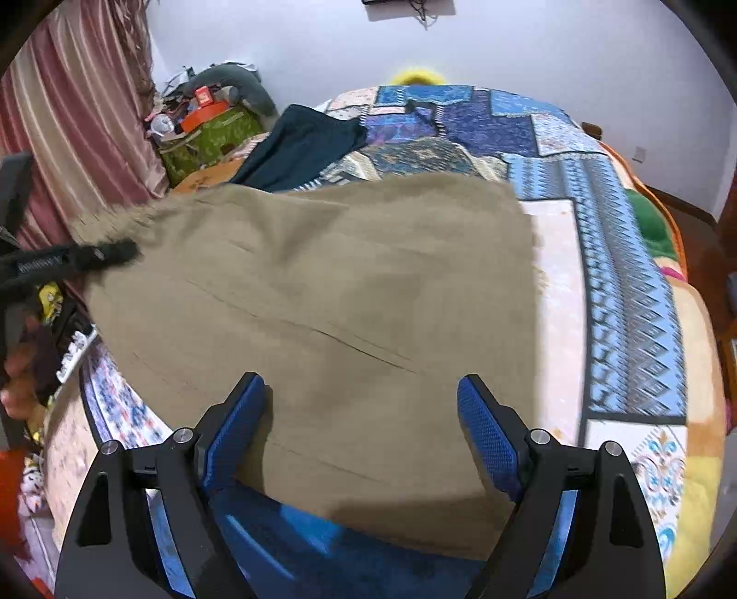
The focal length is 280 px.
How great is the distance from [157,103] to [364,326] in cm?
215.1

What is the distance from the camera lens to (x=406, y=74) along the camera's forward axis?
3.374ft

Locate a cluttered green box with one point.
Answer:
(207, 134)

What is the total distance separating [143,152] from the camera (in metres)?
1.203

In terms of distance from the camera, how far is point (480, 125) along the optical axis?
442 mm

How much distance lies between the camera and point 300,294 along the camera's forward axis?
14.5 cm

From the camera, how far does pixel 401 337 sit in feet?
0.427

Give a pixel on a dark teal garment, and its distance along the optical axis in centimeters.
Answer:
(300, 143), 45.7 centimeters

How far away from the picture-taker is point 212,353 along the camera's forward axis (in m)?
0.129

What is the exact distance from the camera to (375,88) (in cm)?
60.9

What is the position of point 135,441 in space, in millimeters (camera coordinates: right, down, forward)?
(-108, 65, 93)

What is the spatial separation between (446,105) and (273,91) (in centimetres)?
131.8

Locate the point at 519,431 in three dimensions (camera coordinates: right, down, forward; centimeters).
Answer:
(4.7, 3.7, 6.9)

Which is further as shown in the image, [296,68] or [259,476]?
[296,68]

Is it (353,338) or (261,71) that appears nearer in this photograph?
(353,338)

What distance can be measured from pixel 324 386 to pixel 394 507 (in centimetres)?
5.8

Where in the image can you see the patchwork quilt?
(612, 286)

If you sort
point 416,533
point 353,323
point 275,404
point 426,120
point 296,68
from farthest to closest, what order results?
point 296,68 → point 426,120 → point 353,323 → point 275,404 → point 416,533

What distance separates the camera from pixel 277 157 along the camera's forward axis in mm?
446

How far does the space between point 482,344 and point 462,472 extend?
0.194ft
